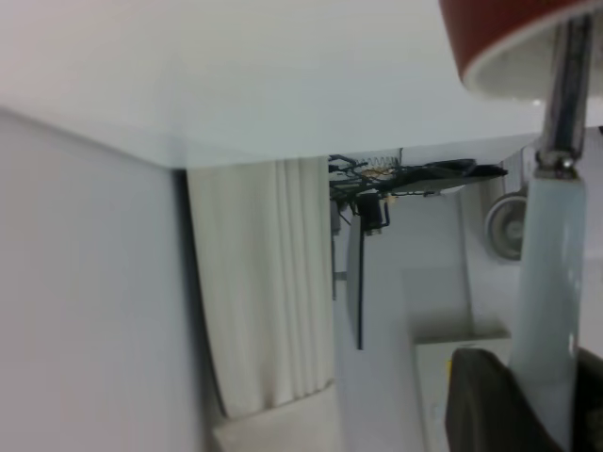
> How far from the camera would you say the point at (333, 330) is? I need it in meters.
0.832 m
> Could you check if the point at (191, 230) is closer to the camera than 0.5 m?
nope
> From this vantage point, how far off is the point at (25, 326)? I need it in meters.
0.412 m
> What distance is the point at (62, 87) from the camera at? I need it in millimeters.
367 mm
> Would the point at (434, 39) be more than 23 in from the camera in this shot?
nope
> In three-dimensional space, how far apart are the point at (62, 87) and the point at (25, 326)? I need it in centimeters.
17.2 cm
